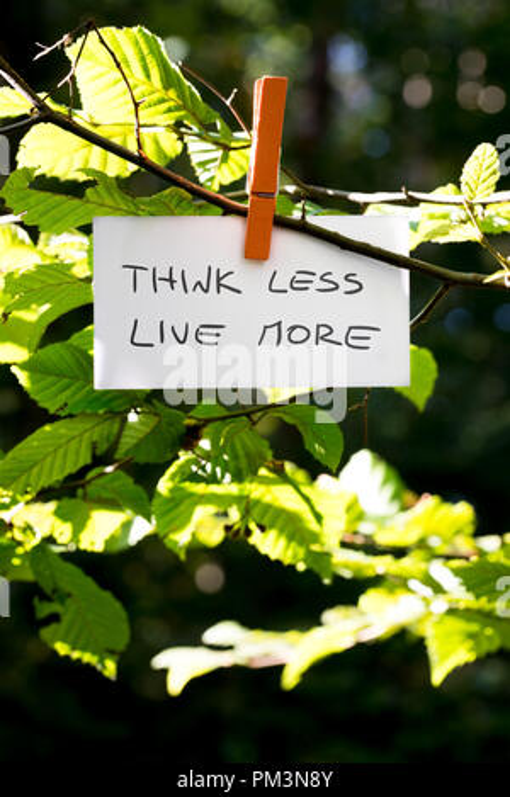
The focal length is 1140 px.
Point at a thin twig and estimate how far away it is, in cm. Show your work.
Position in the image: (128, 87)
Edges: (94, 22), (145, 157)
Size in the image = sqrt((145 - 94)^2 + (157 - 22)^2) = 144 px
Actual size: about 5.0 cm
Depth = focal length * actual size / size in the image = 1140 * 5.0 / 144 = 39.6 cm
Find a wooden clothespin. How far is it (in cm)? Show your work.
Position in the image: (264, 163)
Edges: (257, 259), (271, 77)
Size in the image = sqrt((271 - 257)^2 + (259 - 77)^2) = 183 px
Actual size: about 6.5 cm
Depth = focal length * actual size / size in the image = 1140 * 6.5 / 183 = 40.5 cm
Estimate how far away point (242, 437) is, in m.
0.441
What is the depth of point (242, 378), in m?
0.422
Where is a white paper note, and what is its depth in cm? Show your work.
Position in the image: (247, 305)
Edges: (94, 301), (407, 311)
Size in the image = sqrt((407 - 94)^2 + (311 - 301)^2) = 313 px
Actual size: about 11.6 cm
Depth = focal length * actual size / size in the image = 1140 * 11.6 / 313 = 42.2 cm
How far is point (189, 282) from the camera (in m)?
0.420
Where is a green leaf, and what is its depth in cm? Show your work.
Position in the image: (89, 155)
Edges: (17, 153), (181, 145)
Size in the image = sqrt((181 - 17)^2 + (153 - 145)^2) = 164 px
Actual size: about 6.5 cm
Depth = focal length * actual size / size in the image = 1140 * 6.5 / 164 = 45.2 cm
